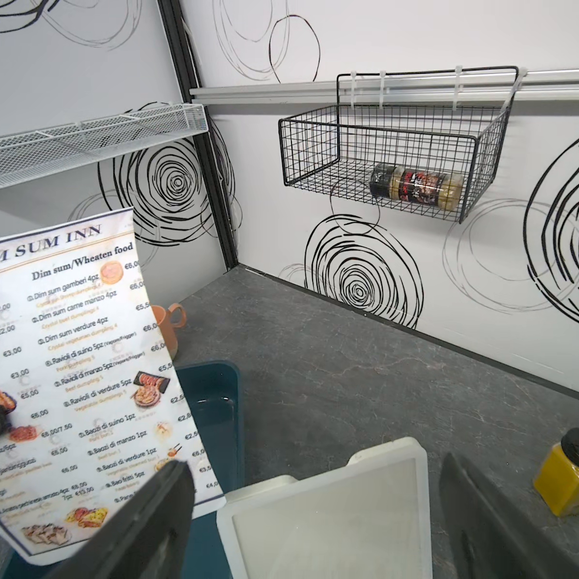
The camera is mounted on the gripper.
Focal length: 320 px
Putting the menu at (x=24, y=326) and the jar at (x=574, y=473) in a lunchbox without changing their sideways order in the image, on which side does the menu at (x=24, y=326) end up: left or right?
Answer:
left
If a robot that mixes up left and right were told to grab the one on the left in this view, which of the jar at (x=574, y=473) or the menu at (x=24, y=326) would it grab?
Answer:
the jar
